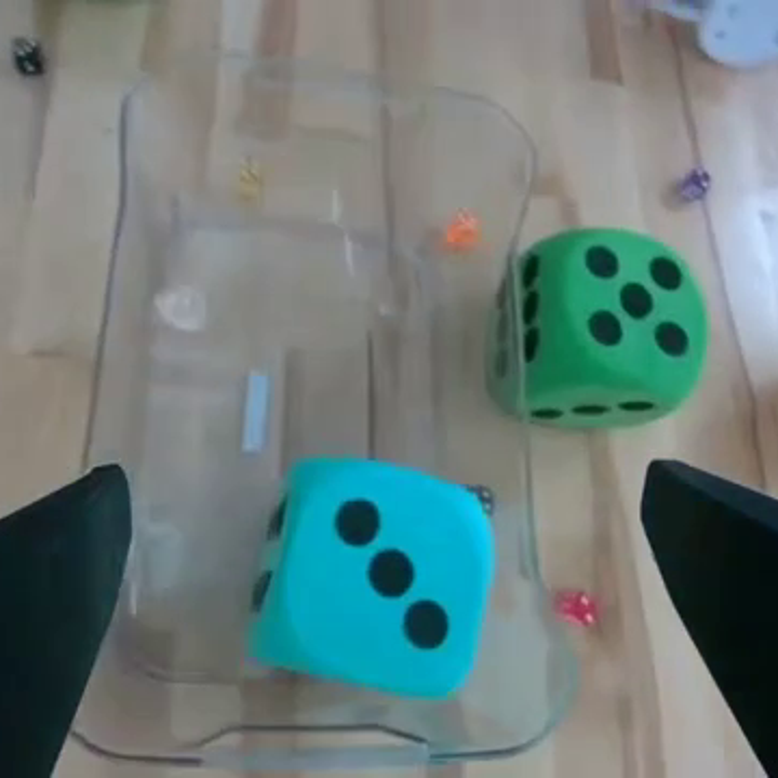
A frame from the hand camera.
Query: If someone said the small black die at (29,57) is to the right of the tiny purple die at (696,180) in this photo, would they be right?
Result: no
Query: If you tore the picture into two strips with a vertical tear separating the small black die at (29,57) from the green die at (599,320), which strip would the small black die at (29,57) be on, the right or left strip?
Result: left
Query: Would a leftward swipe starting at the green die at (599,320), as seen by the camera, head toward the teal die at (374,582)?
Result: yes
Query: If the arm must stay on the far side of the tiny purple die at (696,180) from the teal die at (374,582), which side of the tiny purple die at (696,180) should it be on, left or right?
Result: right
